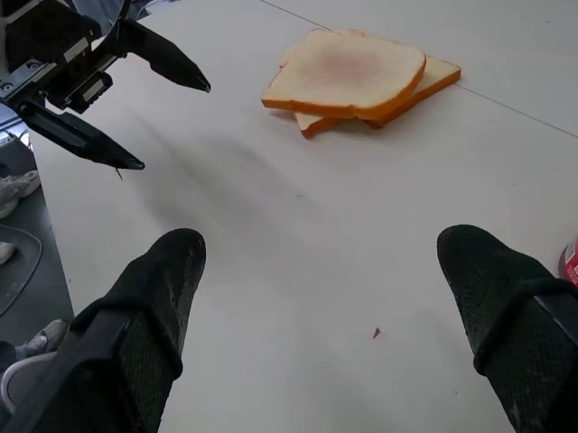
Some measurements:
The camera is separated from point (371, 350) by 19.8 centimeters.
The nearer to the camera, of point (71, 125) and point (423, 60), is point (71, 125).
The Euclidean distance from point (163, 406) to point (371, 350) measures 15.2 centimeters.
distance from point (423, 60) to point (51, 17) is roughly 28.9 centimeters
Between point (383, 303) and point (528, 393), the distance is 15.3 centimeters.
